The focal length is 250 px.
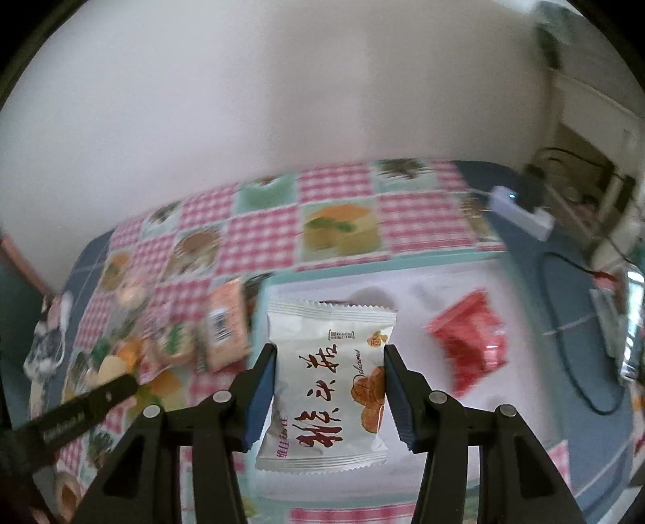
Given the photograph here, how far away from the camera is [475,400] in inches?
7.26

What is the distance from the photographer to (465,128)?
1.201 ft

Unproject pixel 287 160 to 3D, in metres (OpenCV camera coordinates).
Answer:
(-0.076, -0.240, 0.436)

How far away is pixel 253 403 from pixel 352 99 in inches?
18.05

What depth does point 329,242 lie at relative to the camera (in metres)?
0.33

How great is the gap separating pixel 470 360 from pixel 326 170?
0.38 metres

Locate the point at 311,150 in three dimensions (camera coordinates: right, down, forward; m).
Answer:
(-0.028, -0.255, 0.422)

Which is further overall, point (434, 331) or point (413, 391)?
point (434, 331)

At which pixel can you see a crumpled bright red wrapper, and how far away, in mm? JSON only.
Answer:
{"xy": [470, 339], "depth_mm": 189}

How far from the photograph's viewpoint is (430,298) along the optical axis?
0.843 feet

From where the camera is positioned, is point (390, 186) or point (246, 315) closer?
point (246, 315)

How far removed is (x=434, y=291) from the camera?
10.28 inches

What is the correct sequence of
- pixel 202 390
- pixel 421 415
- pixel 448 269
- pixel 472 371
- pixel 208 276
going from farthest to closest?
pixel 208 276
pixel 448 269
pixel 202 390
pixel 472 371
pixel 421 415

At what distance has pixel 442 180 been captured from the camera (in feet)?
1.22

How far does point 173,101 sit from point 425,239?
1.692 ft

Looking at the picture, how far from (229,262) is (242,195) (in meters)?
0.15

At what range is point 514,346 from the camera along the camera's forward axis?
0.660 ft

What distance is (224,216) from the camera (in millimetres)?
402

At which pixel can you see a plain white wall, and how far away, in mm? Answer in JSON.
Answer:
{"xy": [258, 101], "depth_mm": 341}
